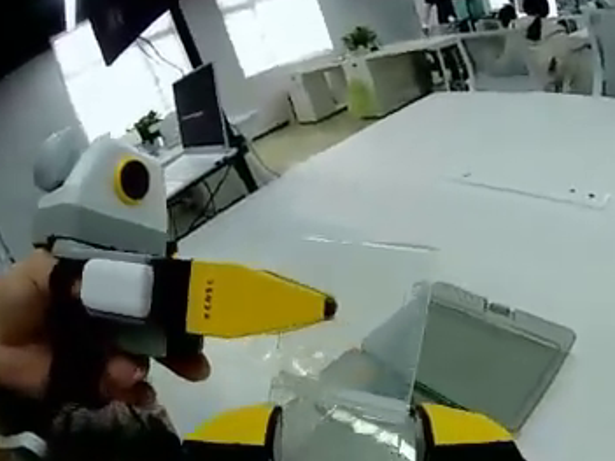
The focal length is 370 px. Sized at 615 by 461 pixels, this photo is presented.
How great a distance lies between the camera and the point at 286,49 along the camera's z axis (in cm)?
487.6

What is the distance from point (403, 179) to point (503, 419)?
21.09 inches

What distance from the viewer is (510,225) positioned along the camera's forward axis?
457 millimetres

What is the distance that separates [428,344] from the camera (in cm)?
32.3

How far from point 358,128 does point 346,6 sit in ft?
8.794

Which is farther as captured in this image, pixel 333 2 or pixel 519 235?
pixel 333 2

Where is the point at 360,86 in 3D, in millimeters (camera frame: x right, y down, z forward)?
(589, -1672, 4043)

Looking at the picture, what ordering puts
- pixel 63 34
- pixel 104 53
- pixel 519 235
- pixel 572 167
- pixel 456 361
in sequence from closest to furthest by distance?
pixel 456 361
pixel 519 235
pixel 572 167
pixel 104 53
pixel 63 34

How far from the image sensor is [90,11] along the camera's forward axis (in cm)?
89.3

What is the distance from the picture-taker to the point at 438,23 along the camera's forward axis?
13.086 feet

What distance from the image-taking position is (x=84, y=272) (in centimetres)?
13.0

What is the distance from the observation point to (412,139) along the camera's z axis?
88.1 centimetres

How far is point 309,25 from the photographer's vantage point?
4922 mm

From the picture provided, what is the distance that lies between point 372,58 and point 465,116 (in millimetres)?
3389

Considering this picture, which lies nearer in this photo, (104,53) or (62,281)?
(62,281)

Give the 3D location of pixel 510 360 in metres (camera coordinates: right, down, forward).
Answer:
(0.176, 0.113, 0.274)

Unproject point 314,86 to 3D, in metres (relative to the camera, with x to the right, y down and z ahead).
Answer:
(0.073, -1.934, 4.725)

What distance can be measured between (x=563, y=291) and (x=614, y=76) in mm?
965

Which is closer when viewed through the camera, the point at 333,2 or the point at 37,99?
the point at 37,99

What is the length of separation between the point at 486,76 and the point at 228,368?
236.2 cm

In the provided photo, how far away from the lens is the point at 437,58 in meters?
3.904

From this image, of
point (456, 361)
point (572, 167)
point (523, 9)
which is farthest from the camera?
point (523, 9)

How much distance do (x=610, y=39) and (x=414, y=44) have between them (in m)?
3.075
